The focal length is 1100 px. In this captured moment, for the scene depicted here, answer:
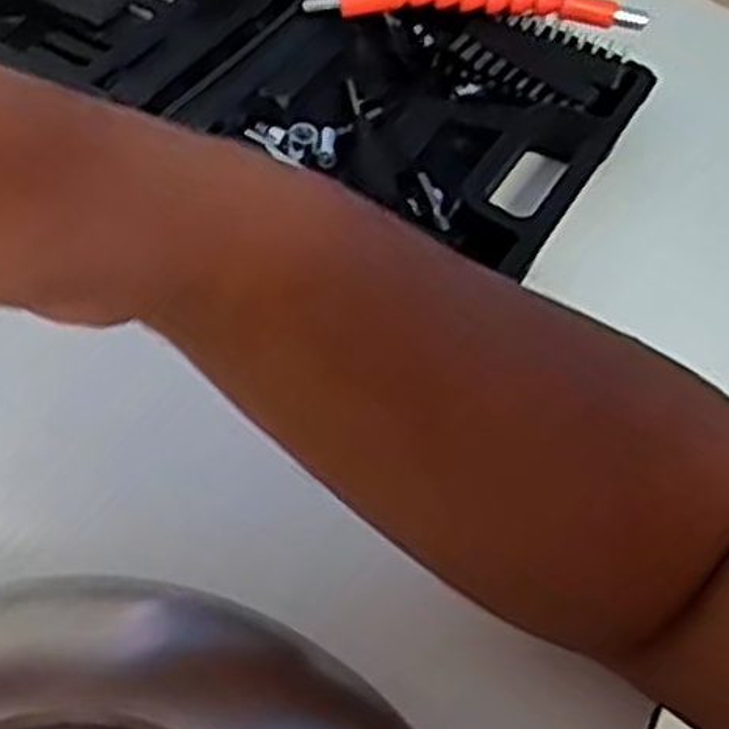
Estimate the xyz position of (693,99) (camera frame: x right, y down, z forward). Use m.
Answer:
(0.244, -0.199, 0.850)

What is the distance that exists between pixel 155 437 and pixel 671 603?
6.86 inches

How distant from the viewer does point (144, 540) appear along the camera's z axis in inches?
15.21

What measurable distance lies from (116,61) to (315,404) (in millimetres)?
329

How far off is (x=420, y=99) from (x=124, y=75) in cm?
15.0

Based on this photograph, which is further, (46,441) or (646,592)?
(46,441)

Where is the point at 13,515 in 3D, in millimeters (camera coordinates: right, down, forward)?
(-123, 53, 375)

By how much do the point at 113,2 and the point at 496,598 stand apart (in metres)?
0.390

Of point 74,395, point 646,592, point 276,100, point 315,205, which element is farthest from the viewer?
point 276,100

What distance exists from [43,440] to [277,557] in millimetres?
92

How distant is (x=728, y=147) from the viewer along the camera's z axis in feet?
2.987

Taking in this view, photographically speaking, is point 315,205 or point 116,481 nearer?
point 315,205

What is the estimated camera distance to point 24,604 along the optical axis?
12.36 inches

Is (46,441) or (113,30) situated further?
(113,30)

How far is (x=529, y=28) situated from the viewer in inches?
22.83

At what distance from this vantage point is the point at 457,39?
0.563 metres

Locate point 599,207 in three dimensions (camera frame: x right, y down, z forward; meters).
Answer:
(0.202, -0.137, 0.979)

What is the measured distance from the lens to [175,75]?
53.6 cm

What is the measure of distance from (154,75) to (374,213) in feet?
1.008

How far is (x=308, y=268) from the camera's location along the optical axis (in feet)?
0.810

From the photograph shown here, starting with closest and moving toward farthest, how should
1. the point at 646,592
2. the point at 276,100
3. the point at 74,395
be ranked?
the point at 646,592, the point at 74,395, the point at 276,100

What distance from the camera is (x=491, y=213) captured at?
47.8 centimetres

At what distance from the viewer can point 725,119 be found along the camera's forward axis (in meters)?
0.873
